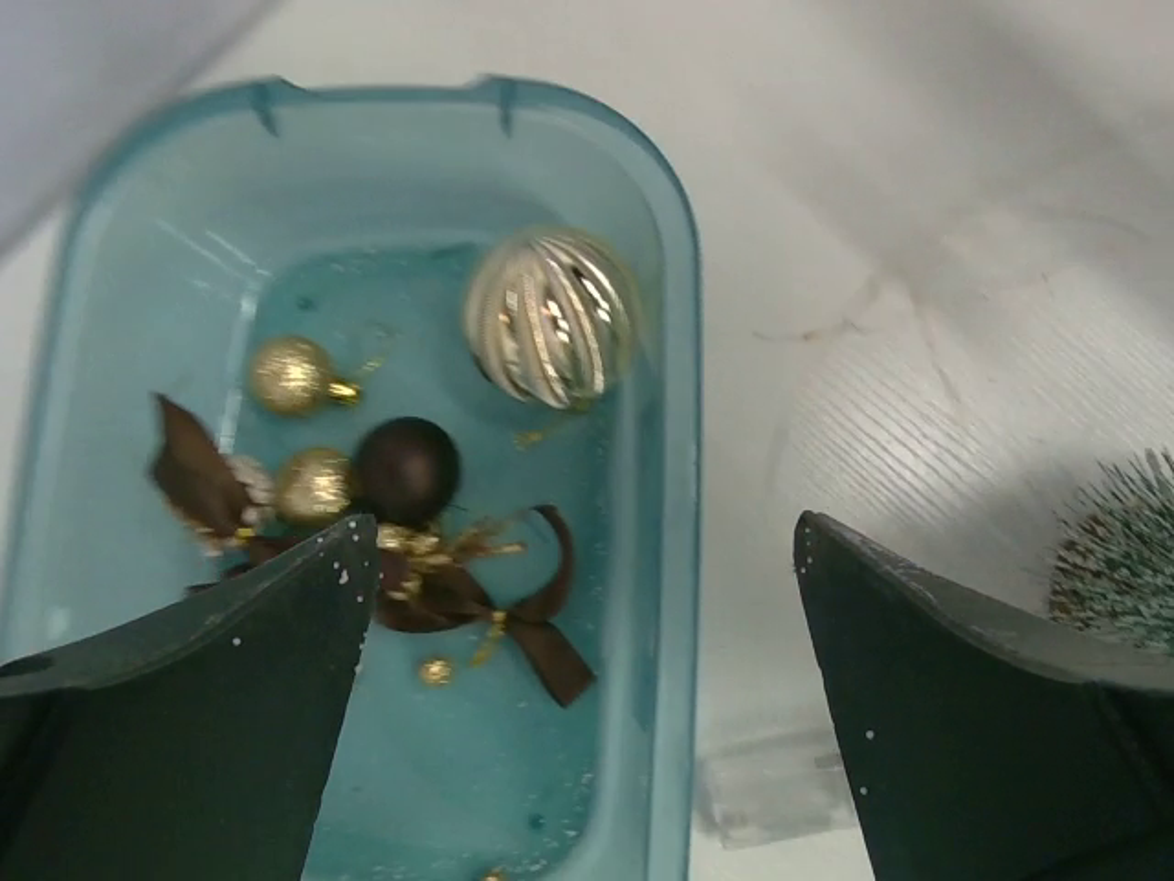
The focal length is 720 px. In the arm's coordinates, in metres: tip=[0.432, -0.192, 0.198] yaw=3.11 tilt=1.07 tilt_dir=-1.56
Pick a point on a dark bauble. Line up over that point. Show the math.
Dark bauble: at (409, 459)
Spot straight below the gripper: (622, 556)
Offset right in the picture ~ -0.086 m
Offset up in the picture ~ 0.040 m
Picture right, in the arm's axes = (cos(yaw), sin(yaw)) = (cos(3.11), sin(3.11)) = (-1.000, 0.032)
Picture up, in the arm's axes = (-sin(yaw), cos(yaw)) = (-0.032, -1.000)
Move = offset right * picture right + offset up * picture up = -0.086 * (-1.000, 0.032) + 0.040 * (-0.032, -1.000) = (0.085, -0.043) m
Target = tip + move = (0.432, -0.192) + (0.085, -0.043) = (0.517, -0.235) m
Length of the move = sqrt(0.085**2 + (-0.043)**2) = 0.095 m
Lined up before moving (within 0.02 m)? 0.095 >= 0.02, so no
